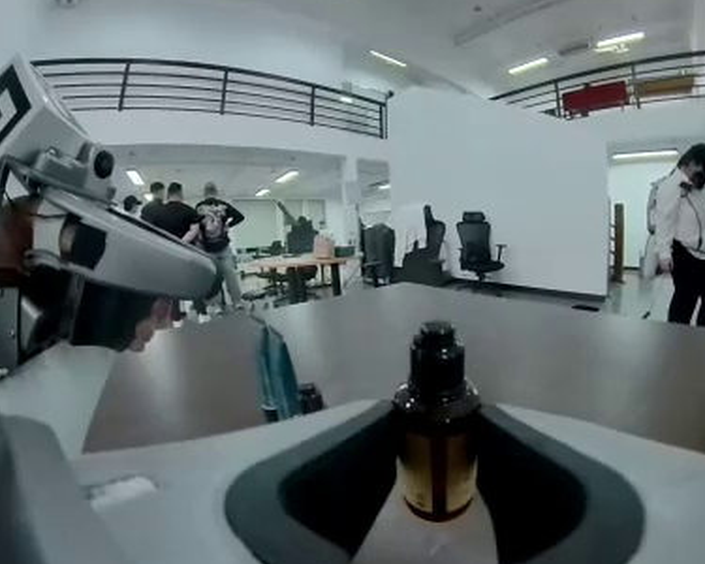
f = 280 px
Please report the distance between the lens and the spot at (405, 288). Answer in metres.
0.87 metres
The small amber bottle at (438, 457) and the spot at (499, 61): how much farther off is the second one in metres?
5.64 metres
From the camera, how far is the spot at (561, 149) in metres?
2.56 metres
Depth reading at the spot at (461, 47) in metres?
5.54 metres
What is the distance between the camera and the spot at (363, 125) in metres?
5.05 metres
